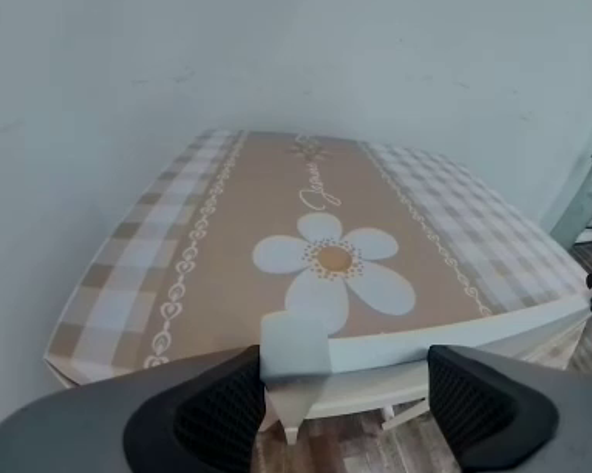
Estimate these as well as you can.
What's the depth of the spot at pixel (330, 181) in this frame, in centimetres?
40.3 centimeters
What depth does the camera see the spot at pixel (461, 396) at, in centimetres?
5.4 centimeters
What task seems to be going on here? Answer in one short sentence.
The gripper seems to be handling a small white block near the edge of a table.
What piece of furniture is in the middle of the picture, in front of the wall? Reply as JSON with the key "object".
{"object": "table"}
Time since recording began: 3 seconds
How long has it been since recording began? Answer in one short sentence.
It has been 3 seconds since recording began.
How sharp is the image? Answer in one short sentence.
The image is somewhat soft and lacks fine detail.
